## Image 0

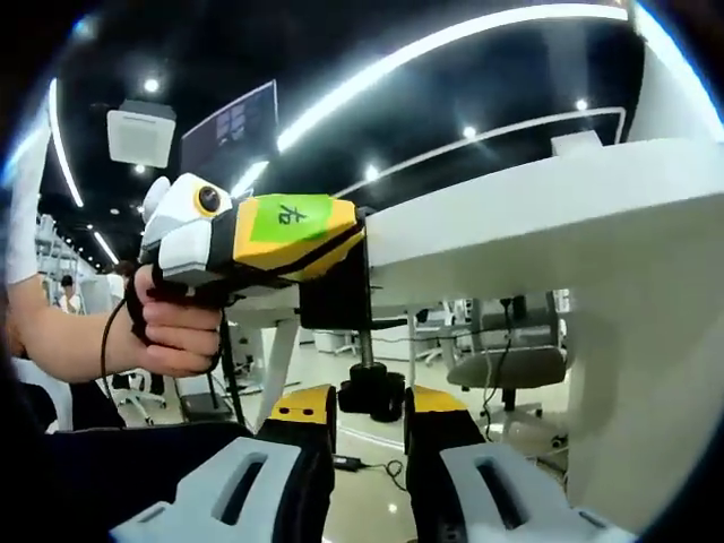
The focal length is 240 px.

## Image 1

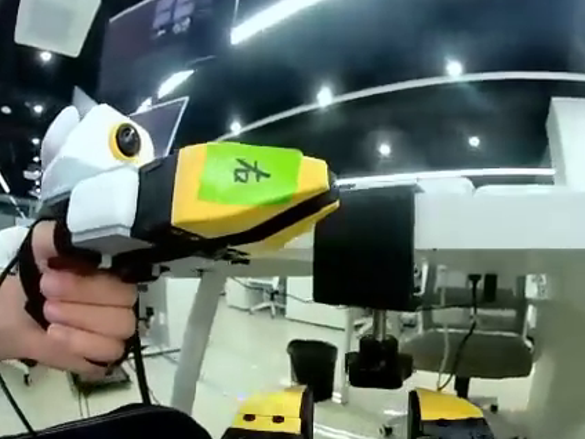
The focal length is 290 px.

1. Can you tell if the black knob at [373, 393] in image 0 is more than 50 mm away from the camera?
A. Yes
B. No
A
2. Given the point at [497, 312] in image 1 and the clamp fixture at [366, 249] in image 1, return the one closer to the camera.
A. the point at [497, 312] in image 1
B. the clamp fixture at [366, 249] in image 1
B
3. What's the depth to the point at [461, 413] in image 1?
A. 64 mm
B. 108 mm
A
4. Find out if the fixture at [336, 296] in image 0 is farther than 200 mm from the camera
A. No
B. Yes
A
